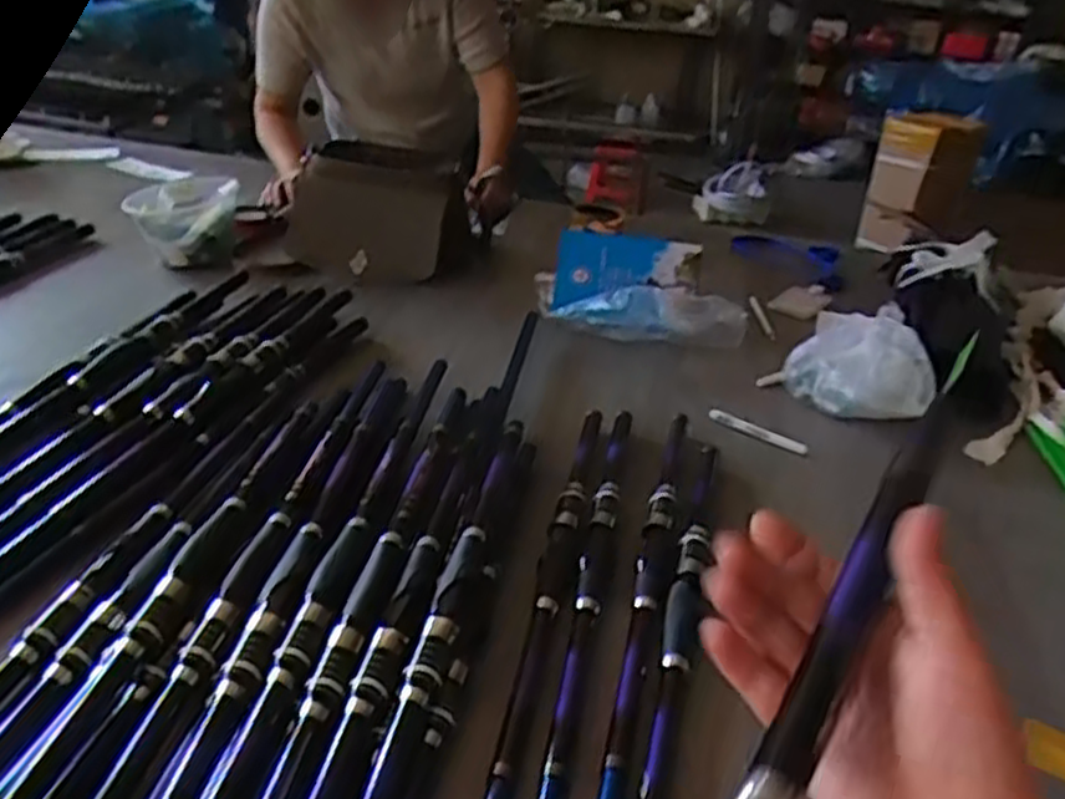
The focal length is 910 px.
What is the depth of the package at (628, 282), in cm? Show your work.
Endpoints: (539, 294), (746, 314)
Actual size ≈ 29.6 cm
Apparent size = sqrt((746 - 539)^2 + (314 - 294)^2) = 208 px
Depth = focal length * actual size / apparent size = 910 * 29.6 / 208 = 129.5 cm
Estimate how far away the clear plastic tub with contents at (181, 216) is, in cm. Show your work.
Endpoints: (121, 206), (237, 206)
Actual size ≈ 17.5 cm
Apparent size = 237 - 121 = 116 px
Depth = focal length * actual size / apparent size = 910 * 17.5 / 116 = 137.3 cm
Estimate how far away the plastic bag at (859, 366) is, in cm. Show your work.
Endpoints: (783, 370), (933, 370)
Actual size ≈ 19.1 cm
Apparent size = 933 - 783 = 150 px
Depth = focal length * actual size / apparent size = 910 * 19.1 / 150 = 115.9 cm
